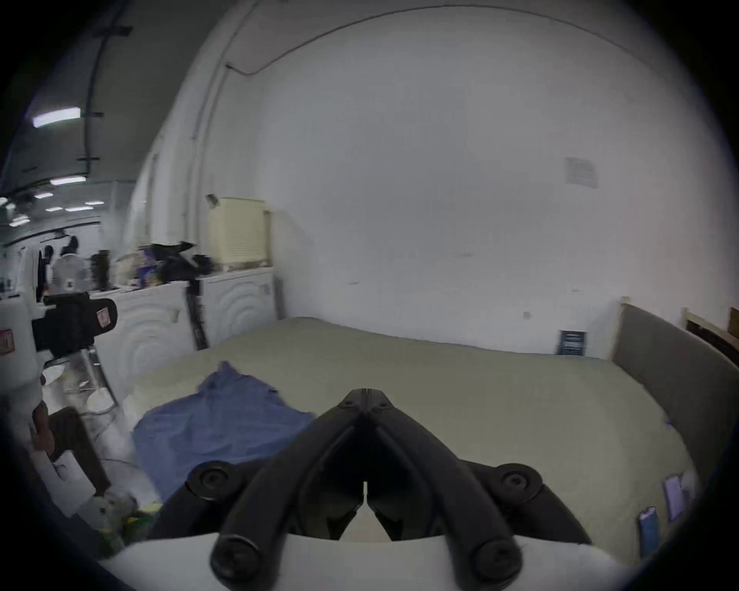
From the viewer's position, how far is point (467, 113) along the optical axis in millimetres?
826

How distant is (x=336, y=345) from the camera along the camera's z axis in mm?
1028

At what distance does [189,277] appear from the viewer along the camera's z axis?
0.91m

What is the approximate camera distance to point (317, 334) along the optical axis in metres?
1.16

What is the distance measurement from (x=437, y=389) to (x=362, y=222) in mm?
947

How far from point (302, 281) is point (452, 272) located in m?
1.00

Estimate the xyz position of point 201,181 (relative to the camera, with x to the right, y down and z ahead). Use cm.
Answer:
(-153.0, -103.8, 141.9)

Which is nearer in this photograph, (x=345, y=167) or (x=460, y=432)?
(x=460, y=432)

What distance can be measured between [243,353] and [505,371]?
113.5 centimetres

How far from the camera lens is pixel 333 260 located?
1.35 m

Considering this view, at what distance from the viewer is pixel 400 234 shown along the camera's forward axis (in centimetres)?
113.2

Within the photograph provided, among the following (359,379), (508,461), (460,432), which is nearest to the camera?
(508,461)

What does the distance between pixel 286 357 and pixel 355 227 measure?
0.81 metres

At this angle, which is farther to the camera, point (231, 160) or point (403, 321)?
point (231, 160)

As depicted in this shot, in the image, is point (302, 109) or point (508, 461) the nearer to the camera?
point (508, 461)

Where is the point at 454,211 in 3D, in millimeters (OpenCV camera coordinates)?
(424, -421, 985)

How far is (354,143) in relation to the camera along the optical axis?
3.690 feet

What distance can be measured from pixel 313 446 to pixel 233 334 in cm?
134.4

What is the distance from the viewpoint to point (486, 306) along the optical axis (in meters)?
1.00

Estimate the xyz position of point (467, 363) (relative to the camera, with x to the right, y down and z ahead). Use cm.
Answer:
(41.5, 28.4, 84.1)

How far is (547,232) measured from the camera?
0.80 meters

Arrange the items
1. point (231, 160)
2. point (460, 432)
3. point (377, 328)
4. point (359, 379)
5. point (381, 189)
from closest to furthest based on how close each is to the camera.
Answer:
1. point (460, 432)
2. point (359, 379)
3. point (381, 189)
4. point (377, 328)
5. point (231, 160)

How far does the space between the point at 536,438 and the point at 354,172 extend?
4.776 feet
